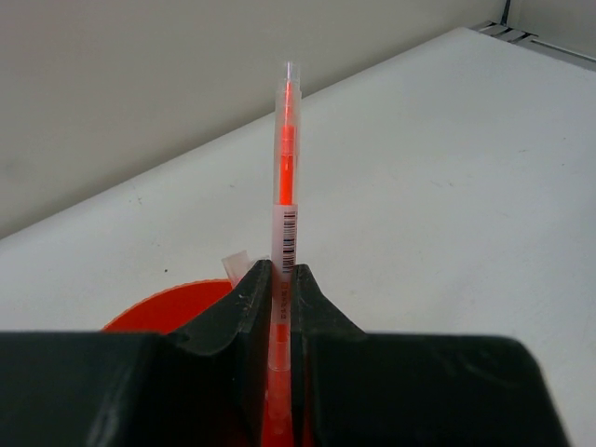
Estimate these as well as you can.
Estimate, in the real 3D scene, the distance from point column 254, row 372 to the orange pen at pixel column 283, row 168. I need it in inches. approx. 2.9in
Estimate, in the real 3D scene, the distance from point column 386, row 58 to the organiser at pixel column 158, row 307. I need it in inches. approx. 19.2in
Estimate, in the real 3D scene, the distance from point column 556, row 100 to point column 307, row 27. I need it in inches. approx. 11.7in
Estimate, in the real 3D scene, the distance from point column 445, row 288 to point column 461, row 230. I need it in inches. approx. 2.4in
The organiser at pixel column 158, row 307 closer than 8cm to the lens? no
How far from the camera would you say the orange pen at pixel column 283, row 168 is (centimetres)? approx. 13.7cm
